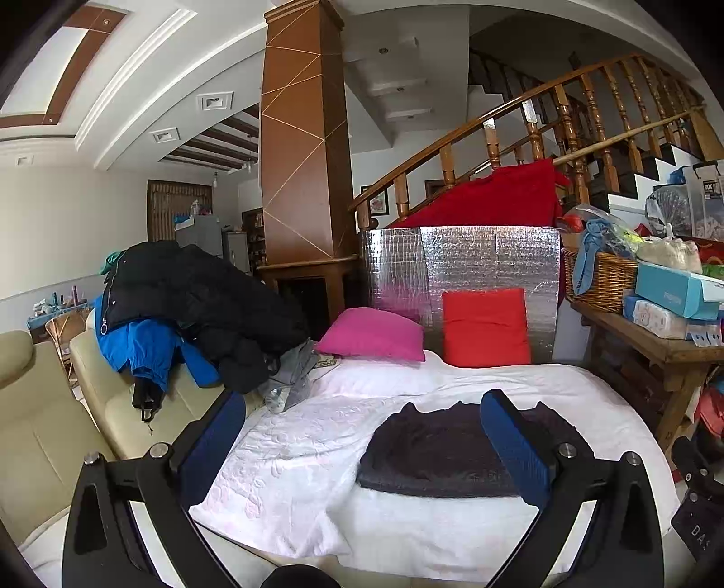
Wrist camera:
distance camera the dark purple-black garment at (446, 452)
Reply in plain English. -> Maybe 0.57 m.
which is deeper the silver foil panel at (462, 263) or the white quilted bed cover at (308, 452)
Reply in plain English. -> That's the silver foil panel.
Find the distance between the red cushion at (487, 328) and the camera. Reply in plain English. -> That's 1.17 m.
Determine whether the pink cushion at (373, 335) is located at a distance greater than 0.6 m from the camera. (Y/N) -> Y
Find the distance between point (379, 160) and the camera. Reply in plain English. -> The depth is 4.65 m.
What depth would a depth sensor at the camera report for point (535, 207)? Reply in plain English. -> Depth: 1.09 m.
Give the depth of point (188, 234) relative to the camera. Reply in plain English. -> About 4.03 m from the camera.
